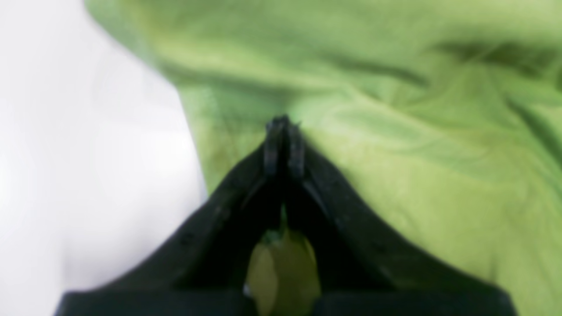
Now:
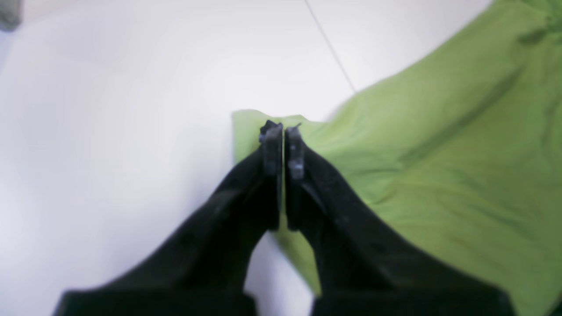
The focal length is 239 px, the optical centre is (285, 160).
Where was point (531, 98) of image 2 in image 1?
out of view
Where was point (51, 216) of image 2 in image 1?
out of view
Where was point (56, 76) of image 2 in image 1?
out of view
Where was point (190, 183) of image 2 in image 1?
[91, 160]
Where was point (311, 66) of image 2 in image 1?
out of view
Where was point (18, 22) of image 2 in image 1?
out of view
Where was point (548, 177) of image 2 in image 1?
out of view
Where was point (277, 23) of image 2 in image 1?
out of view
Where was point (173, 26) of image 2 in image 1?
out of view
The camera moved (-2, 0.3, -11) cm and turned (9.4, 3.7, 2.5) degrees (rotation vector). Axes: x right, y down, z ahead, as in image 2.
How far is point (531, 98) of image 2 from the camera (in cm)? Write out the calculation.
Same point in image 1: out of view, so can't triangulate
Estimated depth ≈ 24.3 cm
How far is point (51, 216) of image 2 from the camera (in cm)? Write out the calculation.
Same point in image 1: out of view, so can't triangulate
Estimated depth ≈ 21.8 cm
